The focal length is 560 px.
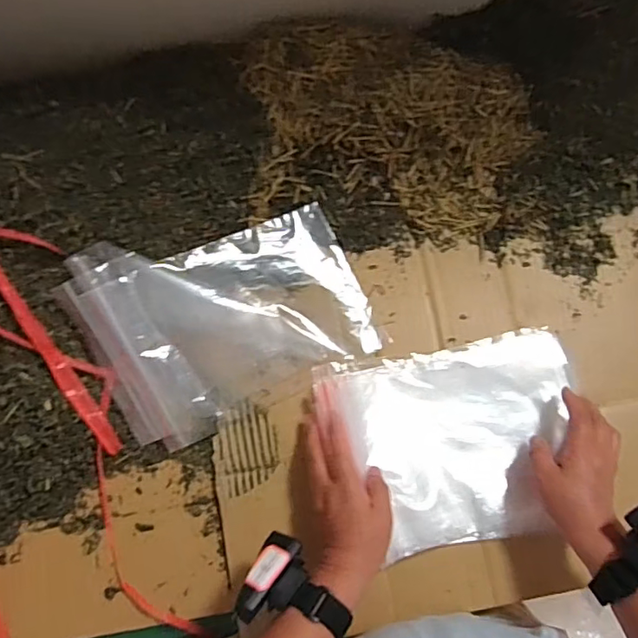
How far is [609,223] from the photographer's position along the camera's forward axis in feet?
2.013

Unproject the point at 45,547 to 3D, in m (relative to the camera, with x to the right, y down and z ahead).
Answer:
(-0.265, 0.224, 0.537)

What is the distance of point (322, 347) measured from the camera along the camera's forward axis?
56.8 cm

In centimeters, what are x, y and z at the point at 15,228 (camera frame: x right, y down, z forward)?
(-26.2, -7.5, 51.8)

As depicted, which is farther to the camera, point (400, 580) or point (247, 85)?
point (247, 85)

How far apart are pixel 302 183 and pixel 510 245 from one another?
232 mm

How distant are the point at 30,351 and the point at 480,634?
462mm

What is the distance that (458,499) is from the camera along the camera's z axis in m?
0.528

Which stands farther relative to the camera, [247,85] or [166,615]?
[247,85]

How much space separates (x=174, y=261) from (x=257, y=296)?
3.34 inches

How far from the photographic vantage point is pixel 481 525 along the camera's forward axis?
20.48 inches

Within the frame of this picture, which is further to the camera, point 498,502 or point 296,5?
point 296,5

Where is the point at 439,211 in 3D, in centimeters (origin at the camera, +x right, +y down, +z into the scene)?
(13.4, -11.4, 62.4)

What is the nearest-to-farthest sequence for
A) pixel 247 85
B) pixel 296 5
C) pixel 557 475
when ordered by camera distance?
pixel 557 475 → pixel 247 85 → pixel 296 5

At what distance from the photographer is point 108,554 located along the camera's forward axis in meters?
0.535

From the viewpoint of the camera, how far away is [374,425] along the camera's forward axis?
52.9cm

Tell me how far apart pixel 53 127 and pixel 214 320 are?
0.210m

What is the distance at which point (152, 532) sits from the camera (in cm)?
54.0

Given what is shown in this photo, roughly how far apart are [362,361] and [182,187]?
0.795 feet

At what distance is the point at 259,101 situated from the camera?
0.585m

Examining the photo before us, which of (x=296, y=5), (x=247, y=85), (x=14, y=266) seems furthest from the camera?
(x=296, y=5)

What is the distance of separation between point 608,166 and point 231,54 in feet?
1.365

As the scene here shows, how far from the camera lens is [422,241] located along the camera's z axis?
2.026 ft
